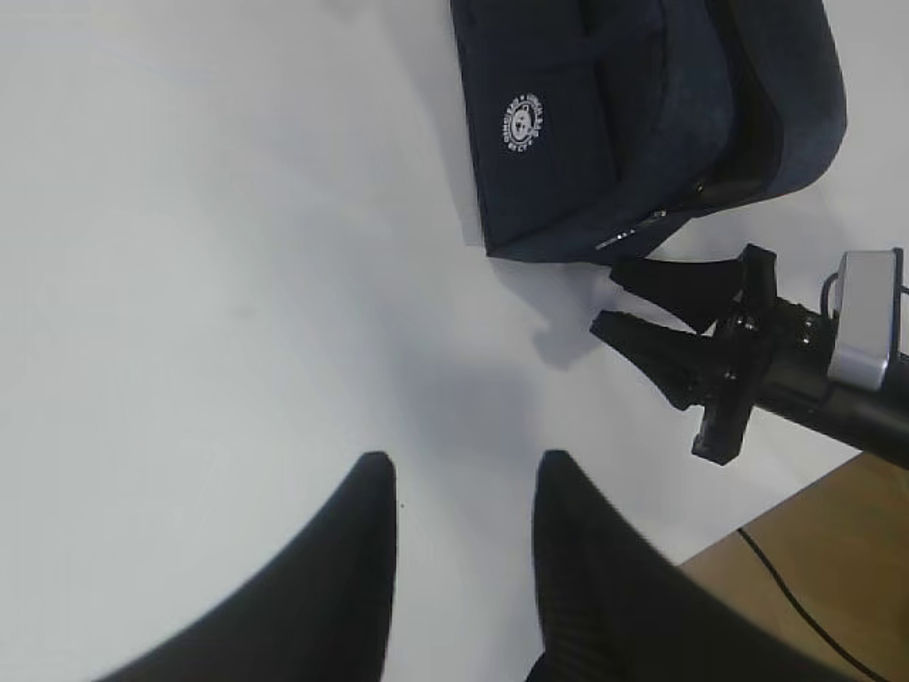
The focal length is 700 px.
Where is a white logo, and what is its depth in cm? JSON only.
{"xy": [521, 124], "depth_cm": 40.1}
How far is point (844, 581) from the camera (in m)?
1.024
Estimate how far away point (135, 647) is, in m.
0.379
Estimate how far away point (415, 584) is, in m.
0.426
